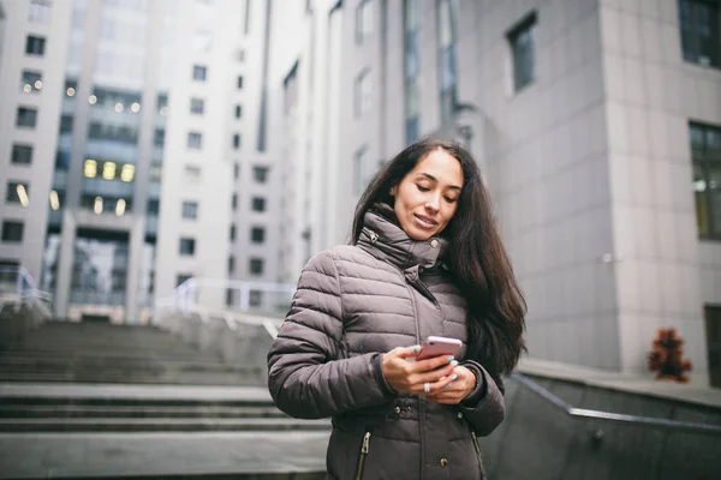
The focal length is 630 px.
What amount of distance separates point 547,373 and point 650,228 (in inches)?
266

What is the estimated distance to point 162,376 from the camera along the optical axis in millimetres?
10633

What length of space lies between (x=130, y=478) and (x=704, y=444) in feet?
13.1

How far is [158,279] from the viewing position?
126ft

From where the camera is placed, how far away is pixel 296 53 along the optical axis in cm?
4322

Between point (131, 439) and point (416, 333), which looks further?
point (131, 439)

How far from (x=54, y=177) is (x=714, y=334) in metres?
33.6

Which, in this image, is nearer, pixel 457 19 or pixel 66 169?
pixel 457 19

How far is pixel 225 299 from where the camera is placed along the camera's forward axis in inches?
950

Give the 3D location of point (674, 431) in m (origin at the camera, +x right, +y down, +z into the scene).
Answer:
(2.04, 1.24, 4.07)

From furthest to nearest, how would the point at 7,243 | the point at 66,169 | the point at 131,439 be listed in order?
the point at 66,169 → the point at 7,243 → the point at 131,439

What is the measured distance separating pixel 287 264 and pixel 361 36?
26.2 meters

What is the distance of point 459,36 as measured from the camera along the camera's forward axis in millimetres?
16531

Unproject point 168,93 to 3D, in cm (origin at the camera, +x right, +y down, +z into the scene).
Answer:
(-1234, -948, 4041)

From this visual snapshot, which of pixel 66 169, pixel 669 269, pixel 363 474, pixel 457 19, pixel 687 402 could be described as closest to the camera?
pixel 363 474

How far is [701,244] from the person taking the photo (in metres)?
12.0

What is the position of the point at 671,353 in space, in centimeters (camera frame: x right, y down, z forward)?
(515, 188, 1041)

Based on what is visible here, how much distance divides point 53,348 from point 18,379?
2.80 meters

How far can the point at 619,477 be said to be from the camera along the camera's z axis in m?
4.41

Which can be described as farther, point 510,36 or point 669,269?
point 510,36

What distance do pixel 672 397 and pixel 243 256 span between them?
46.8 m

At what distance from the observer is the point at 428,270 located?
6.44 feet

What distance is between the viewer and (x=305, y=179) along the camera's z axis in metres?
41.1
